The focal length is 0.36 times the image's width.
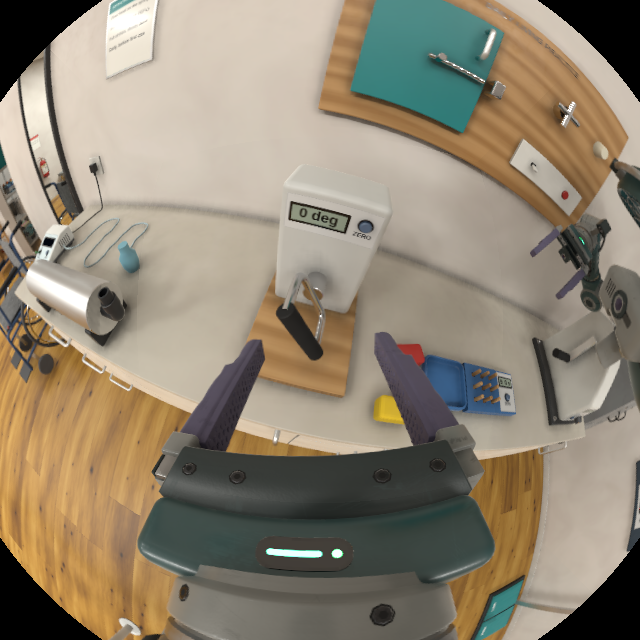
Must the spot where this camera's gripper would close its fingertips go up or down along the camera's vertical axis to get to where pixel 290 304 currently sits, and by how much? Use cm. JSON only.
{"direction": "up", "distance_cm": 4.0}

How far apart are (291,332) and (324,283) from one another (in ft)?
0.40

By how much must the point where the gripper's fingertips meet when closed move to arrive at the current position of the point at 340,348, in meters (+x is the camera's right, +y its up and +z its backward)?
(0.041, -0.036, -0.283)

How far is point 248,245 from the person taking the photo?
23.23 inches

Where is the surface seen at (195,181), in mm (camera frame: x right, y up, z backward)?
(-387, 430, -563)

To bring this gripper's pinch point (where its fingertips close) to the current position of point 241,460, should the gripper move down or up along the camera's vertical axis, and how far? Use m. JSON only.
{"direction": "down", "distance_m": 0.020}

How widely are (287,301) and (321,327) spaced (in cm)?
11.7

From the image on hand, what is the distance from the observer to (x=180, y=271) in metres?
0.50

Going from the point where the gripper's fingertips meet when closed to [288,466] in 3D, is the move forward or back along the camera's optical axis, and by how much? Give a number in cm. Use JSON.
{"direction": "back", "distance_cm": 11.5}

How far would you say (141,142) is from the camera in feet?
1.41

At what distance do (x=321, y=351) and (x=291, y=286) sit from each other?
120 mm

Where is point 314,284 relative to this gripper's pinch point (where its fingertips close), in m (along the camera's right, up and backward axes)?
(-0.008, 0.078, -0.215)

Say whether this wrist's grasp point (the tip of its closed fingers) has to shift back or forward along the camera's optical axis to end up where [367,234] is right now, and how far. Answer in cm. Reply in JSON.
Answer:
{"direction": "forward", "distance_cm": 15.3}

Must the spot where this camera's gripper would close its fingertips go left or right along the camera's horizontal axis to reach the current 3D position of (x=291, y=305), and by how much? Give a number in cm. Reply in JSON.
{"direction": "left", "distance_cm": 3.6}

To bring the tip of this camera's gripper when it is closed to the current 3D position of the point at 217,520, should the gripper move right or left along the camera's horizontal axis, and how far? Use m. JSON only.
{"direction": "left", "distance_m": 0.022}

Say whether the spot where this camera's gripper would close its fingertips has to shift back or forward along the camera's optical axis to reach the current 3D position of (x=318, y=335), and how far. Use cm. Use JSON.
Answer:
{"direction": "forward", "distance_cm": 23.2}

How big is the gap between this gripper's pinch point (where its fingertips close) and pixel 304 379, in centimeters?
25.2

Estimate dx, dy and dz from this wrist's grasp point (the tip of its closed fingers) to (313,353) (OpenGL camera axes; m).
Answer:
(-0.009, -0.034, -0.199)

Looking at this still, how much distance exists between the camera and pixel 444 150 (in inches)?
15.36

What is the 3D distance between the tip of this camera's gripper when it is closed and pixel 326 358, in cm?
27.1
